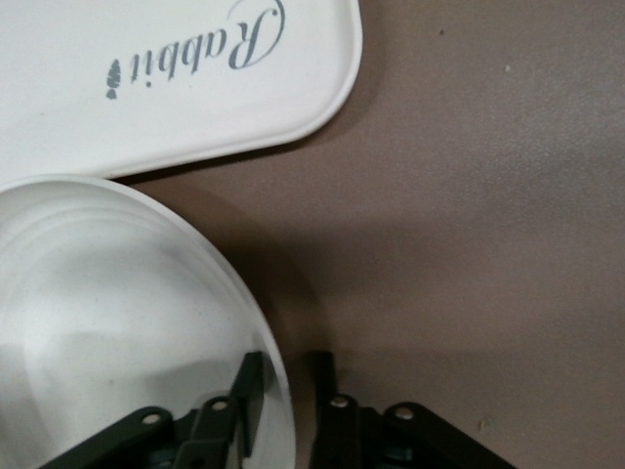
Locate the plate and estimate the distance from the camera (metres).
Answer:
(99, 293), 0.176 metres

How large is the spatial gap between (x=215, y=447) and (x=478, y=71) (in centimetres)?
14.4

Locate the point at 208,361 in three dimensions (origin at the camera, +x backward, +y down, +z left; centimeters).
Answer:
(-16.6, 5.5, 4.7)

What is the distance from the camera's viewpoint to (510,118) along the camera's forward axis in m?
0.13

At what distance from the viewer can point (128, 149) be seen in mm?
167

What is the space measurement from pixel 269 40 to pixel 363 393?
0.482 ft

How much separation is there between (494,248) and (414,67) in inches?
2.86

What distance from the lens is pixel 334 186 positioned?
0.15 m

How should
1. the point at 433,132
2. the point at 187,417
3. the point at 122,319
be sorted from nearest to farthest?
1. the point at 187,417
2. the point at 433,132
3. the point at 122,319

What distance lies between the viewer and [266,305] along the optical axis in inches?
6.39

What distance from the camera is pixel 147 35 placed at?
0.526 ft

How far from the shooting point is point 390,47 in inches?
5.52

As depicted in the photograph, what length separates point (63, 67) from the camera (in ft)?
0.56

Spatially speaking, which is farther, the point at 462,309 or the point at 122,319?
the point at 122,319

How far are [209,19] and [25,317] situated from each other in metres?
0.17

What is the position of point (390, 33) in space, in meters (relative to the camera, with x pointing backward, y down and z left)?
(-0.140, -0.075, -0.028)

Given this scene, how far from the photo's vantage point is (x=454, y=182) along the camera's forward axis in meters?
0.14
